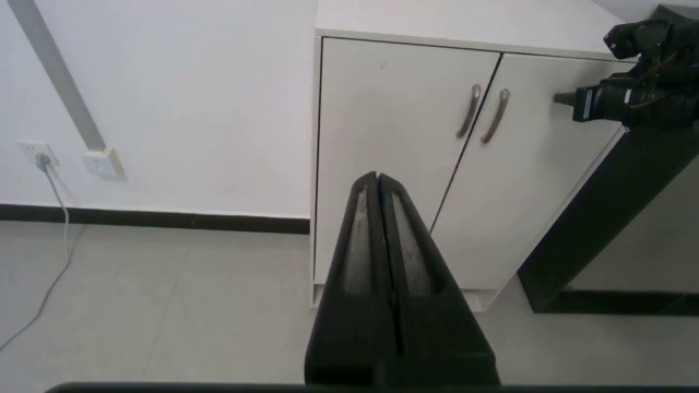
Q1. delta depth pixel column 300, row 236 vs pixel column 603, row 261? No need to be exact.
A1. 29 centimetres

Q2. in the picture how much farther away pixel column 107, row 297 is than pixel column 446, row 185
No need to be exact.
A2. 34 centimetres

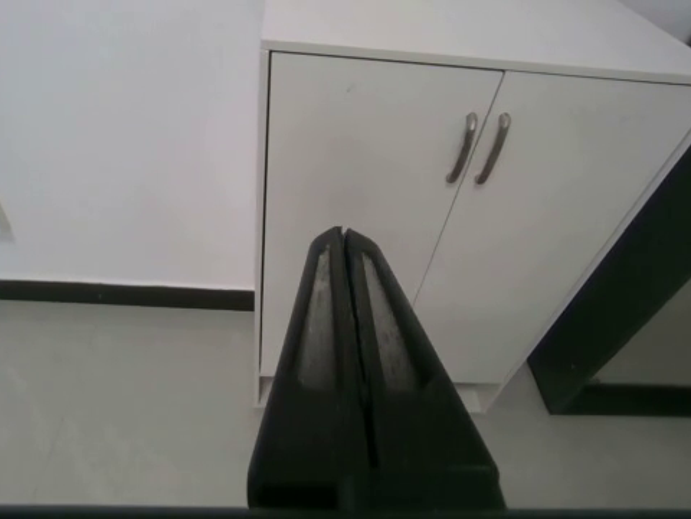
Q3. delta depth pixel column 520, row 450 vs pixel column 419, row 261? No need to be exact.
A3. 38 centimetres

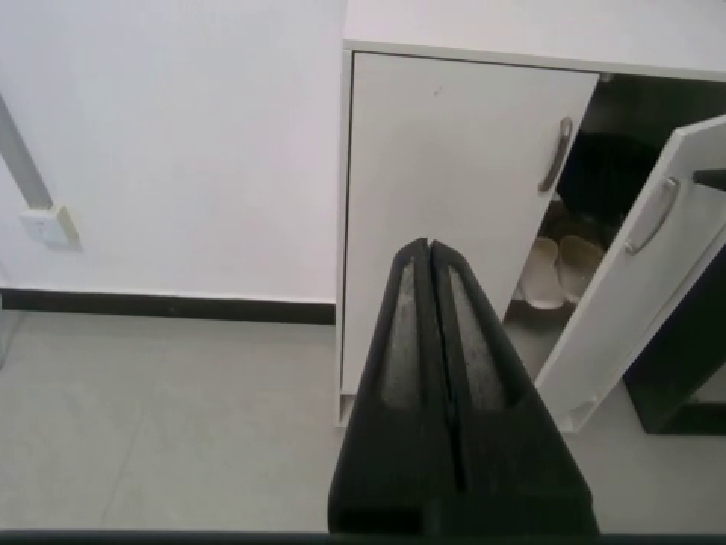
Q4. delta depth pixel column 330, row 382 vs pixel column 451, row 40? No need to be exact.
A4. 68 centimetres

